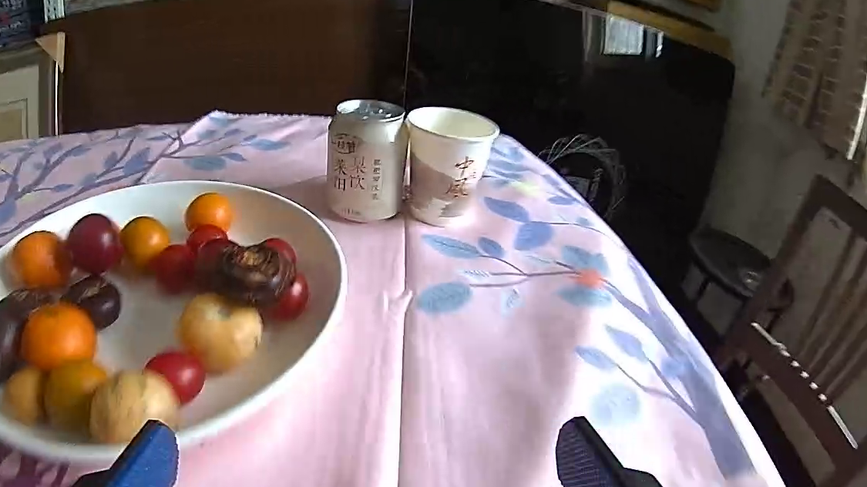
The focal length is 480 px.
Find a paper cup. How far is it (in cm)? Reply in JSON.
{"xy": [448, 142], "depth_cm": 33.3}
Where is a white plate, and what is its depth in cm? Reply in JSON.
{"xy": [144, 330], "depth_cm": 26.4}
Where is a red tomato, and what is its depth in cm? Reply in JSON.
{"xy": [183, 371], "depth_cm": 21.1}
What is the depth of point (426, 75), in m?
0.983
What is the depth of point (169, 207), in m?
0.348
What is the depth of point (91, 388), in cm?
18.6
